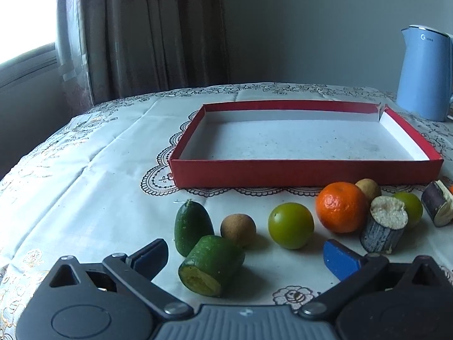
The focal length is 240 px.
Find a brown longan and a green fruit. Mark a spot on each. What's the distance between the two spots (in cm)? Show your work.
Brown longan: at (237, 230), depth ~ 16.7 cm
Green fruit: at (290, 225), depth ~ 15.8 cm
Difference in the image plane ~ 3.7 cm
Depth difference = 16.7 - 15.8 = 0.9 cm
Total distance = sqrt(difference in the image plane**2 + depth difference**2) = sqrt(3.7**2 + 0.9**2) = 3.8 cm
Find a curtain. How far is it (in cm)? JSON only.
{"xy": [142, 37], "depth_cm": 71.5}
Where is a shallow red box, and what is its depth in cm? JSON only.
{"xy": [303, 172], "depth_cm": 21.7}
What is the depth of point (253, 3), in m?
0.988
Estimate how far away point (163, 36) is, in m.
0.799
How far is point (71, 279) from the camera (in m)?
0.075
